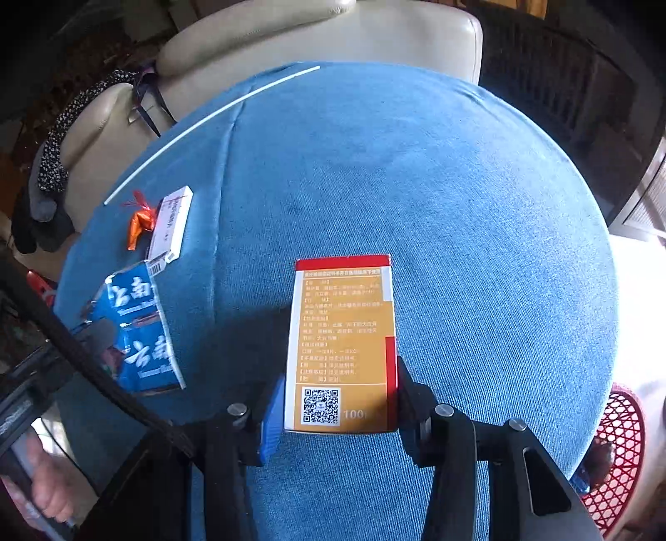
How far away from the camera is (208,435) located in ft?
0.202

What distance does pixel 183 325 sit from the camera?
184mm

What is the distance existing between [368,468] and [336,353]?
0.268 feet

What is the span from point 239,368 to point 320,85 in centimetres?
47.0

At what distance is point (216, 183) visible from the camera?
0.847 feet

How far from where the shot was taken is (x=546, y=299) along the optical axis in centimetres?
14.1

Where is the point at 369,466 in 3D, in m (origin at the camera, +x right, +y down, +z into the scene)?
(0.018, 0.101, 0.124)

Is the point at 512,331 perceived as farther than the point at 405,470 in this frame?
Yes

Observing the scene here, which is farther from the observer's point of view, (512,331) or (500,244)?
(500,244)

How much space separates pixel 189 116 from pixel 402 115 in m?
0.539

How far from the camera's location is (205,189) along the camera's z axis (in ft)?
0.848

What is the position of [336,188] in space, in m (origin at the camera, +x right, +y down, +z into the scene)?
(-0.001, -0.093, 0.217)

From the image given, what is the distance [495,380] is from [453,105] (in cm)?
35.4

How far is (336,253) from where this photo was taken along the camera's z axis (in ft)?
0.614

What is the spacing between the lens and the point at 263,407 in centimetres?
7.9

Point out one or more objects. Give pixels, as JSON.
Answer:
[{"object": "red mesh basket", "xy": [612, 458]}]

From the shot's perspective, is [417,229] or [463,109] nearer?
[417,229]

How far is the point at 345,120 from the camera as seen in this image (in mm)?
272
